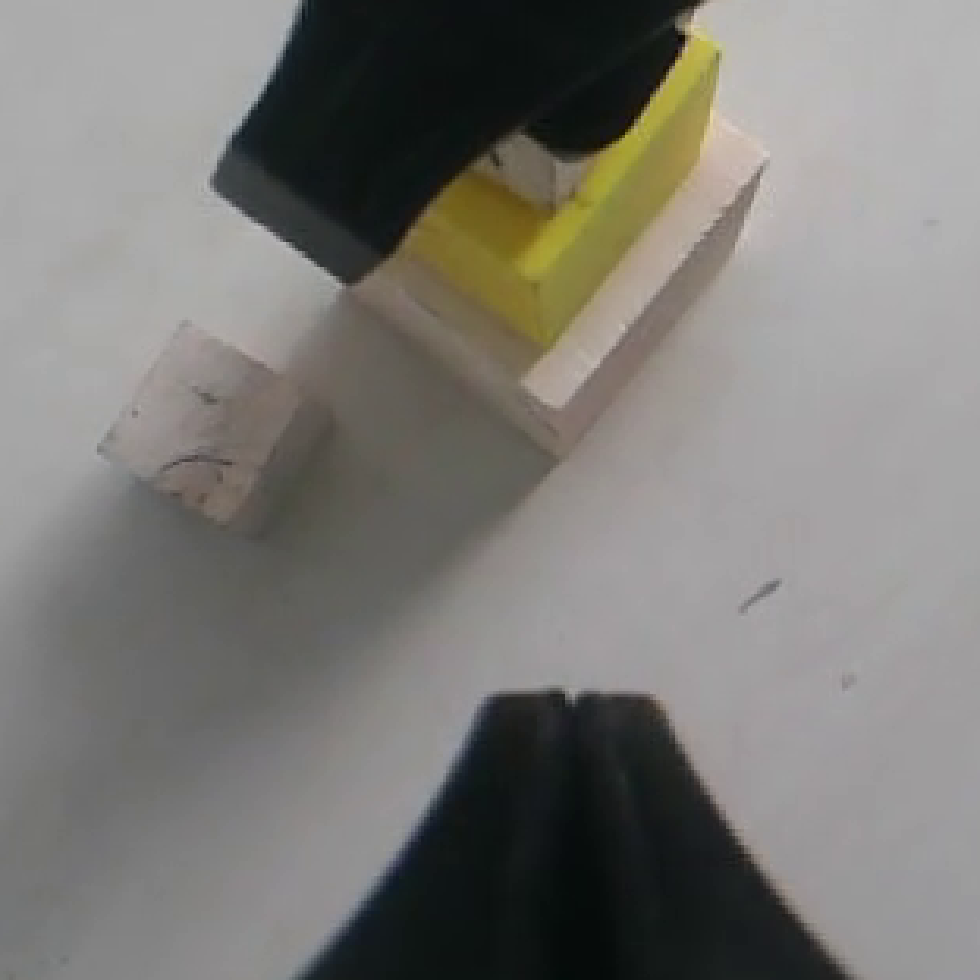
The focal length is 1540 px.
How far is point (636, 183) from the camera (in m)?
0.30
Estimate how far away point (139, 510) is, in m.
0.42
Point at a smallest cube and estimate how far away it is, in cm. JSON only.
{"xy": [215, 428], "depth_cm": 38.7}
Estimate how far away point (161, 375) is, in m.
0.39
